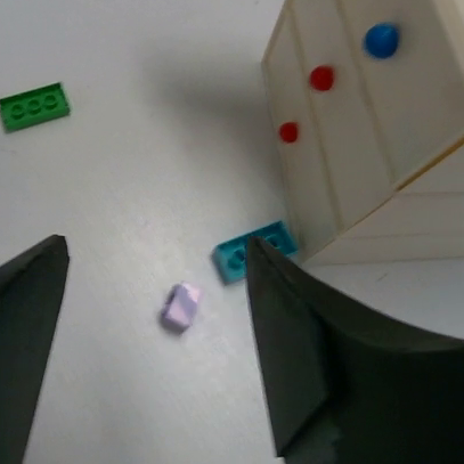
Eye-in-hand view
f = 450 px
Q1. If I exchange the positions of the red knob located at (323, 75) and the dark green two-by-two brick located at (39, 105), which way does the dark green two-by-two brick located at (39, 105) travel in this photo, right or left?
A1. Right

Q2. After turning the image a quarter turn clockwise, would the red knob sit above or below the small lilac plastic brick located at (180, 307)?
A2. Below

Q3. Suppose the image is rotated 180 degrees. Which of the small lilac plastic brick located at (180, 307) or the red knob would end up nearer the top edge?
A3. The small lilac plastic brick

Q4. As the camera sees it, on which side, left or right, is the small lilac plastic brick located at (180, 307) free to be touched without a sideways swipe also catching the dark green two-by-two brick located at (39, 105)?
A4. Right

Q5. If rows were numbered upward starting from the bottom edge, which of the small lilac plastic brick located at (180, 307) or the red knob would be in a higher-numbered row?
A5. The red knob

